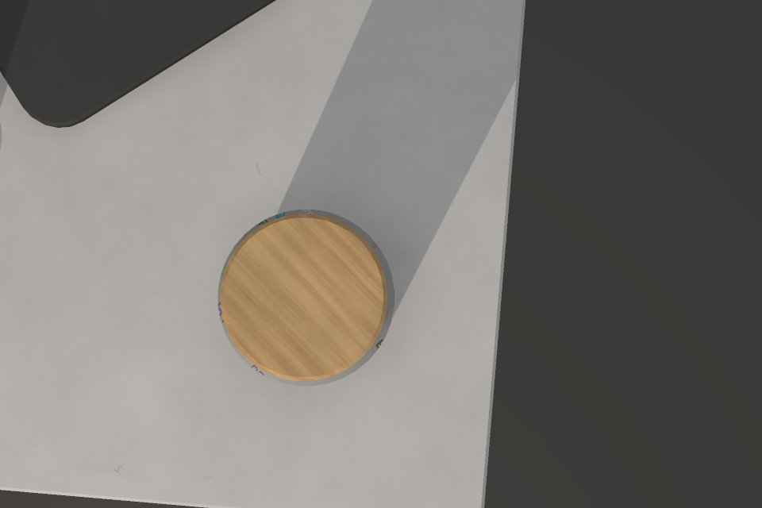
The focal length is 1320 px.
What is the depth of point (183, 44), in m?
0.79
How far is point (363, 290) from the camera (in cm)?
64.0
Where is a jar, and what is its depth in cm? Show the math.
Pixel: (305, 298)
Opposite edges: (218, 297), (394, 297)
Size in pixels = 394 - 218 = 176 px
Actual size ≈ 8.7 cm
Distance = focal length · actual size / size in pixels = 1320 · 8.7 / 176 = 65.2 cm
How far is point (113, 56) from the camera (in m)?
0.79
